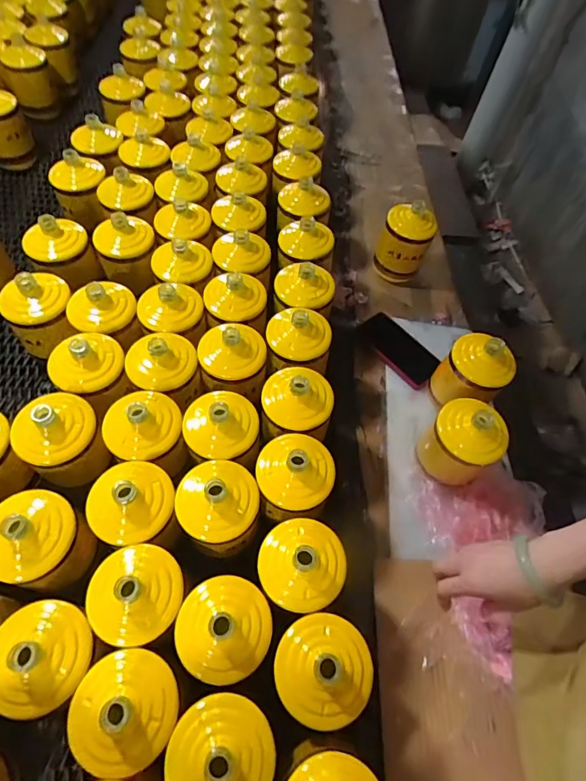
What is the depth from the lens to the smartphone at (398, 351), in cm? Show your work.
Edges: (363, 321), (430, 379)
True size across the line of sight ≈ 16.6 cm
Size in the image = √((430 - 363)² + (379 - 321)²) = 89 px
Focal length ≈ 440 px
Depth = focal length · true size / size in the image = 440 · 16.6 / 89 = 82.1 cm
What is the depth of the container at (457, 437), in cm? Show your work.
Edges: (418, 443), (508, 443)
True size across the line of sight ≈ 13.4 cm
Size in the image = 508 - 418 = 90 px
Depth = focal length · true size / size in the image = 440 · 13.4 / 90 = 65.5 cm
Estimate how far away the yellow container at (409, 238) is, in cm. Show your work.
Edges: (422, 202), (384, 278)
True size across the line of sight ≈ 17.4 cm
Size in the image = √((422 - 384)² + (278 - 202)²) = 85 px
Depth = focal length · true size / size in the image = 440 · 17.4 / 85 = 90.1 cm
